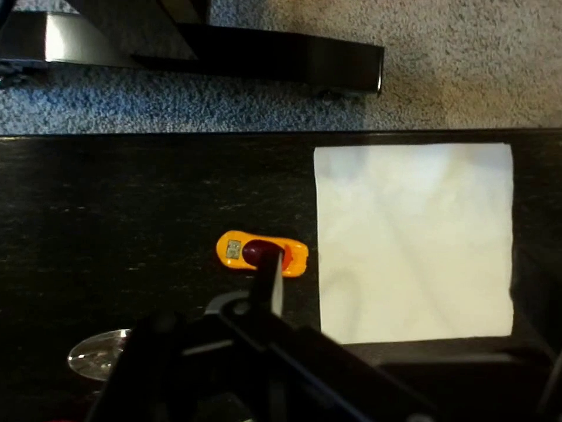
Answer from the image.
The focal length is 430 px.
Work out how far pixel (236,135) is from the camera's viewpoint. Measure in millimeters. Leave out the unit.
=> 356
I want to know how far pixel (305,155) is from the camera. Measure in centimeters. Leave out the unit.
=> 35.4
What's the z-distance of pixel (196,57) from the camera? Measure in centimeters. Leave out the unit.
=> 60.1
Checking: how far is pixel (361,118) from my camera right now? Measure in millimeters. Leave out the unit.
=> 741
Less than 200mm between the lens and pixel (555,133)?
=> No.
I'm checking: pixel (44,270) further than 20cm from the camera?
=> Yes.
